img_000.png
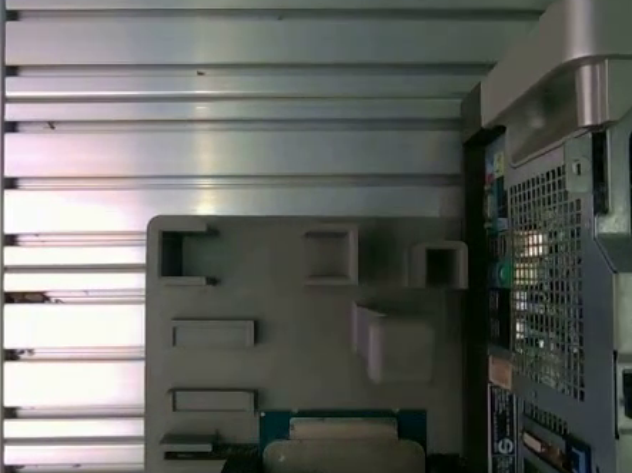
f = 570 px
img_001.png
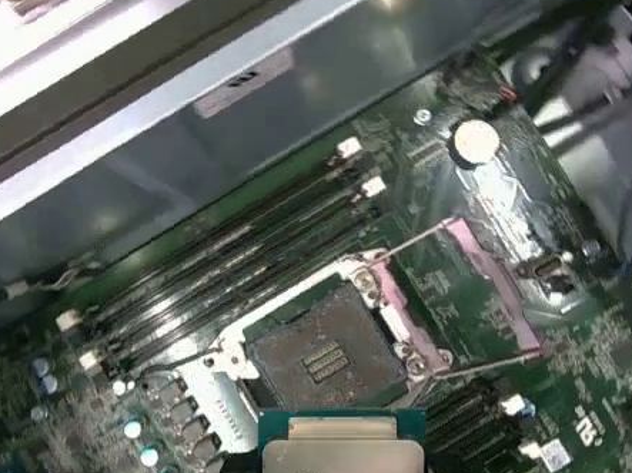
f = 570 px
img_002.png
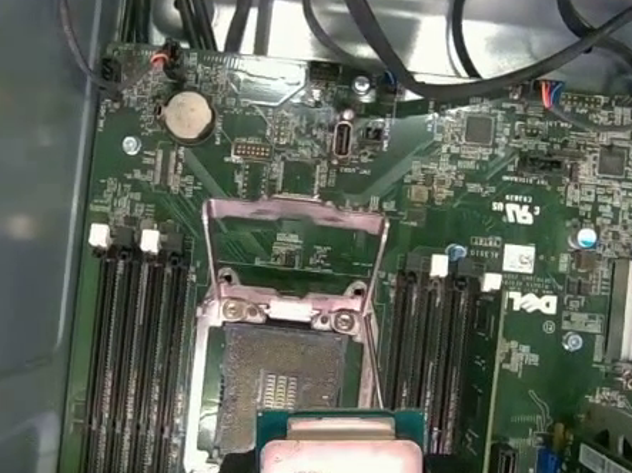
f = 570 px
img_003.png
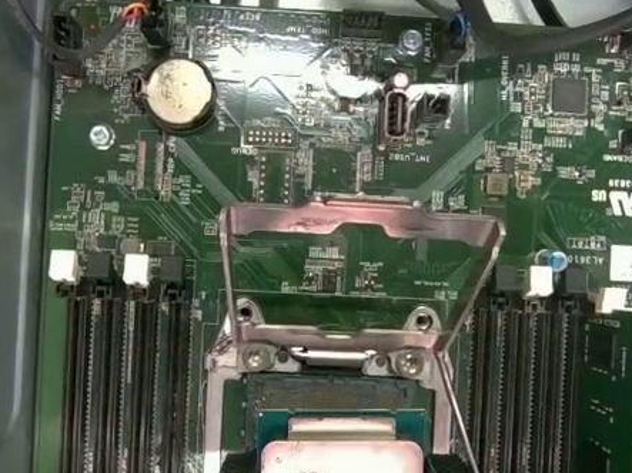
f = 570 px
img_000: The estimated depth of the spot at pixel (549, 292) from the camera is 287 mm.
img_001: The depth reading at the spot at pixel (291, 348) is 262 mm.
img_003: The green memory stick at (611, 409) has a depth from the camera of 156 mm.
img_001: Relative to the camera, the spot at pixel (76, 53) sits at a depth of 293 mm.
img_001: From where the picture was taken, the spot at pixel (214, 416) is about 263 mm away.
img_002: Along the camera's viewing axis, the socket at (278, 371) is 234 mm out.
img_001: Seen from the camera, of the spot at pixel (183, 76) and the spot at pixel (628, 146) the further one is the spot at pixel (628, 146).
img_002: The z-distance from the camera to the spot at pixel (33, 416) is 215 mm.
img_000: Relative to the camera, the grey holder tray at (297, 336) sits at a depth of 382 mm.
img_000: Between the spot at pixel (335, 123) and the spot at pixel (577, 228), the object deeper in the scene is the spot at pixel (335, 123).
